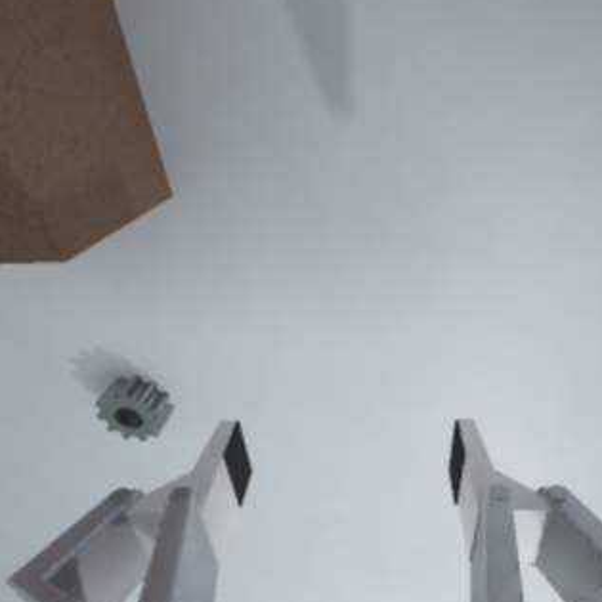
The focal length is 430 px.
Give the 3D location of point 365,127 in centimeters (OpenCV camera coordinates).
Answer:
(2.5, -5.7, 16.3)

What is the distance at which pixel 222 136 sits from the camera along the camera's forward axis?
0.175 metres

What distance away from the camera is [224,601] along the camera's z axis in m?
0.326

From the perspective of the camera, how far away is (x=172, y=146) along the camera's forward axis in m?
0.180

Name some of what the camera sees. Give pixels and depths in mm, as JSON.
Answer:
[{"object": "gear", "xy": [140, 400], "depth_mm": 219}]

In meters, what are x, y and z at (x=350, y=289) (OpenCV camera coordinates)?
(0.023, -0.002, 0.189)

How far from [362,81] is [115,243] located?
0.115 metres

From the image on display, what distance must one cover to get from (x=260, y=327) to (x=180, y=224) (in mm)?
52

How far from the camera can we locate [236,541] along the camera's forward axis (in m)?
0.286

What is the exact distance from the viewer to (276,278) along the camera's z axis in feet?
0.636

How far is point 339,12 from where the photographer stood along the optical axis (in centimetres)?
15.2

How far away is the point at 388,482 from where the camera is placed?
237 millimetres

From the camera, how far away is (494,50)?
146mm
